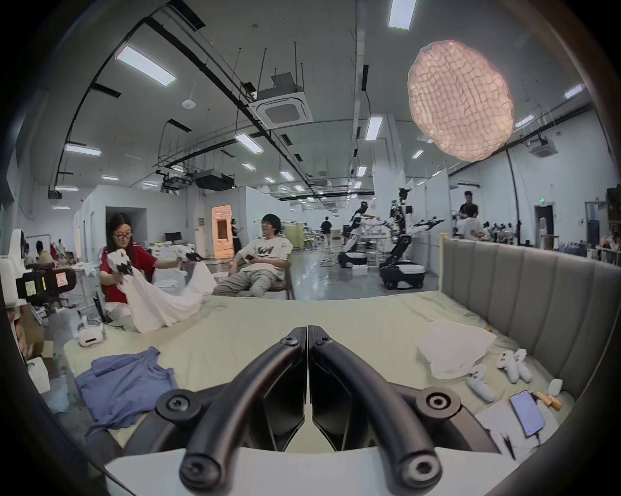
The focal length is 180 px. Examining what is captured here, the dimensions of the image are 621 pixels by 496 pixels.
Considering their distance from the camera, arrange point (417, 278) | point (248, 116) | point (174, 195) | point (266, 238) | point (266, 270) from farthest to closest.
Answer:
point (174, 195)
point (248, 116)
point (417, 278)
point (266, 238)
point (266, 270)

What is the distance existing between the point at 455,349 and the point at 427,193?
3.346 m

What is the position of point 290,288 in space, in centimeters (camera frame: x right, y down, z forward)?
(-19.6, 38.3, 174.0)

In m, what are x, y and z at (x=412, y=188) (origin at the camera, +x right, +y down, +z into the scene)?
(2.316, -1.361, 3.634)

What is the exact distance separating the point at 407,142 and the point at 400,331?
26.360 feet

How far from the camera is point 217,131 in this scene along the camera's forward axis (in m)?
5.402

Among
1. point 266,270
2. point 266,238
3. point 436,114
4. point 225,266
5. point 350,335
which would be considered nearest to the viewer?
point 350,335

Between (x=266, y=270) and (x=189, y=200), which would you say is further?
(x=189, y=200)

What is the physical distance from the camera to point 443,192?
2270 millimetres

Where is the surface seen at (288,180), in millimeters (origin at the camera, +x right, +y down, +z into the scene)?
(-1009, -3141, 8059)

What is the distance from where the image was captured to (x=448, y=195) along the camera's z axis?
2.143m

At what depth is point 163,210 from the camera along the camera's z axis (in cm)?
582.0

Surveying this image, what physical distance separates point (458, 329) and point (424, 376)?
8.80 inches

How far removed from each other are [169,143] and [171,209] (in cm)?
291.2

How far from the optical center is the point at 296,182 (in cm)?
811.7

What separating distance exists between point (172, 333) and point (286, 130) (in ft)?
24.856

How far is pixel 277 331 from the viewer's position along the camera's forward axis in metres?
0.763

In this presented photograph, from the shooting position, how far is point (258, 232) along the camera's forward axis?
746.7 cm

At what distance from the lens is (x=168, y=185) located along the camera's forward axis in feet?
19.415

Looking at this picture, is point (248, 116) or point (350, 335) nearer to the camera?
point (350, 335)

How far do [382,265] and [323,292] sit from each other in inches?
40.10

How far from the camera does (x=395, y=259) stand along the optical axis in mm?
2638
